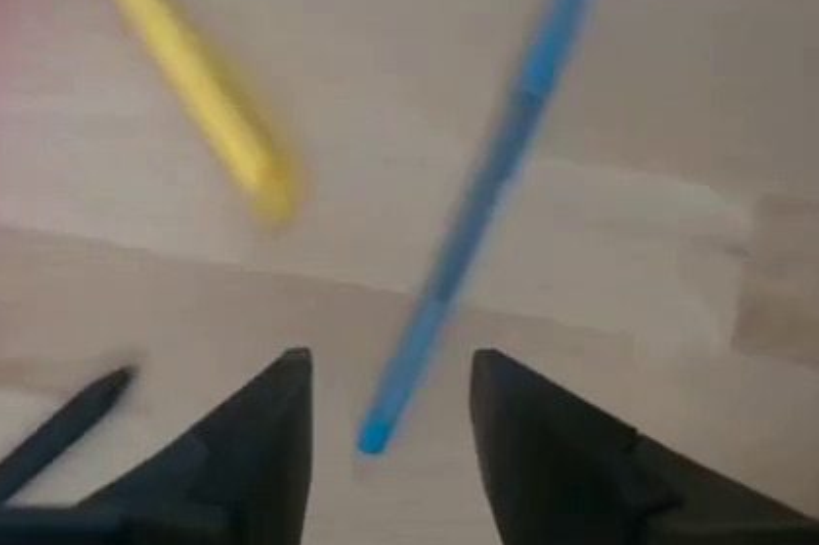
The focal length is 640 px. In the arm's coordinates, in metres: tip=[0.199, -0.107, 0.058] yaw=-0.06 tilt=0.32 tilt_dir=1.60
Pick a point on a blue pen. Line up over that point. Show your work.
Blue pen: at (450, 272)
Going straight down, the gripper lands at: (379, 320)
Offset right in the image ≈ 0.020 m
Offset up in the image ≈ 0.014 m
Image right, in the arm's axes = (cos(yaw), sin(yaw)) = (cos(-0.06), sin(-0.06)) = (0.998, -0.060)
Image up, in the arm's axes = (-sin(yaw), cos(yaw)) = (0.060, 0.998)
Move = offset right × image right + offset up × image up = 0.020 × (0.998, -0.060) + 0.014 × (0.060, 0.998) = (0.021, 0.013) m
Goal = tip + move = (0.199, -0.107) + (0.021, 0.013) = (0.220, -0.094) m
Length of the move = √(0.021² + 0.013²) = 0.025 m
Lined up to begin with (within 0.02 m)? 0.025 ≥ 0.02, so no
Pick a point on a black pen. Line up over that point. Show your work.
Black pen: at (53, 438)
Going straight down, the gripper lands at: (379, 320)
Offset right in the image ≈ -0.094 m
Offset up in the image ≈ -0.035 m
Image right, in the arm's axes = (cos(yaw), sin(yaw)) = (cos(-0.06), sin(-0.06)) = (0.998, -0.060)
Image up, in the arm's axes = (-sin(yaw), cos(yaw)) = (0.060, 0.998)
Move = offset right × image right + offset up × image up = -0.094 × (0.998, -0.060) + (-0.035) × (0.060, 0.998) = (-0.096, -0.029) m
Goal = tip + move = (0.199, -0.107) + (-0.096, -0.029) = (0.103, -0.136) m
Length of the move = √((-0.096)² + (-0.029)²) = 0.100 m
Lined up to begin with (within 0.02 m)? 0.100 ≥ 0.02, so no
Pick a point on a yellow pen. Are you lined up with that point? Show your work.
Yellow pen: at (188, 65)
Going straight down, the gripper lands at: (379, 320)
Offset right in the image ≈ -0.052 m
Offset up in the image ≈ 0.071 m
Image right, in the arm's axes = (cos(yaw), sin(yaw)) = (cos(-0.06), sin(-0.06)) = (0.998, -0.060)
Image up, in the arm's axes = (-sin(yaw), cos(yaw)) = (0.060, 0.998)
Move = offset right × image right + offset up × image up = -0.052 × (0.998, -0.060) + 0.071 × (0.060, 0.998) = (-0.048, 0.074) m
Goal = tip + move = (0.199, -0.107) + (-0.048, 0.074) = (0.151, -0.033) m
Length of the move = √((-0.048)² + 0.074²) = 0.088 m
Lined up (within 0.02 m)? 0.088 ≥ 0.02, so no
